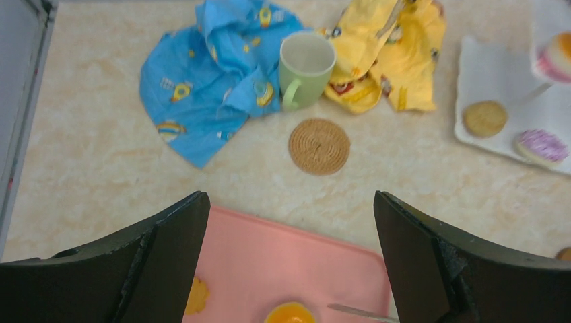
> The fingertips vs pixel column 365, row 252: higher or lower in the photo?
higher
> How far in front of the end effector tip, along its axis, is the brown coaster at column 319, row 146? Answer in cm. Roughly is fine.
24 centimeters
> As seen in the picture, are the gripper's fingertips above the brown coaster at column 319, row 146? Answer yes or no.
no
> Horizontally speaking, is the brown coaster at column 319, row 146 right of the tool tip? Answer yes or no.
yes
